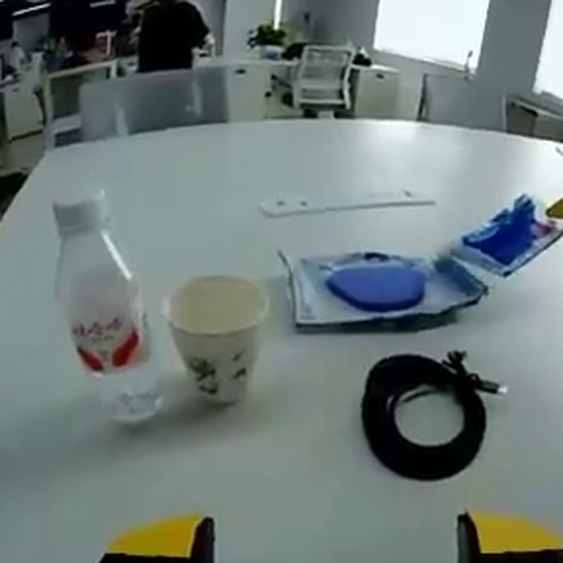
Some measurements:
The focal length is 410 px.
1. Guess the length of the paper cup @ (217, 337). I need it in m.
0.086 meters
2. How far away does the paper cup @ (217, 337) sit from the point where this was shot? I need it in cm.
25.7 centimeters
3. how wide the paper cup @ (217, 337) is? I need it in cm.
6.1 centimeters
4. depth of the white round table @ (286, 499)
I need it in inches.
10.1 inches
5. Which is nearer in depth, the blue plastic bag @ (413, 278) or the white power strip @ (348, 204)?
the blue plastic bag
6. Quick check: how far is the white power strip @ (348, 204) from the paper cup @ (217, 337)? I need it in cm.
42.1 centimeters
